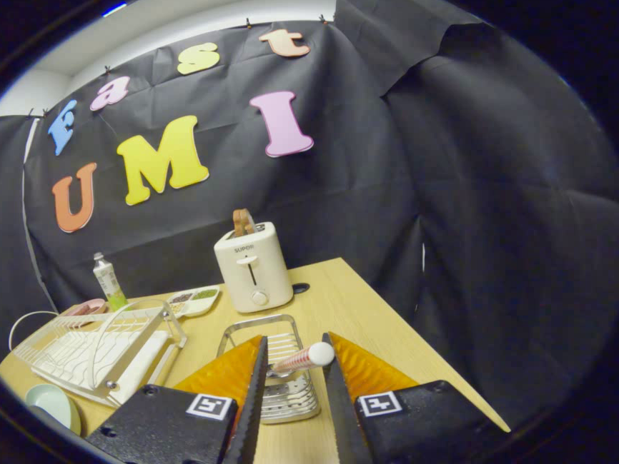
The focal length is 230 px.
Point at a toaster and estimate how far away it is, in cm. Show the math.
Position in the image: (254, 268)
Edges: (222, 278), (284, 260)
Size in the image = sqrt((284 - 222)^2 + (278 - 260)^2) = 65 px
True size: about 12.5 cm
Distance from the camera = focal length * true size / size in the image = 230 * 12.5 / 65 = 44.2 cm
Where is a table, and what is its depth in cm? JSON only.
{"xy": [346, 299], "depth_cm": 40.6}
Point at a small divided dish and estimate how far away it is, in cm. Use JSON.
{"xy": [194, 300], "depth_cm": 54.3}
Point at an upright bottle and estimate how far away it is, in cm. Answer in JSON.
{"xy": [109, 282], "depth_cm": 46.0}
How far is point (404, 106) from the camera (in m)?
0.579
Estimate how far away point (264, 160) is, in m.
0.713
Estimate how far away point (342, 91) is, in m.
0.671
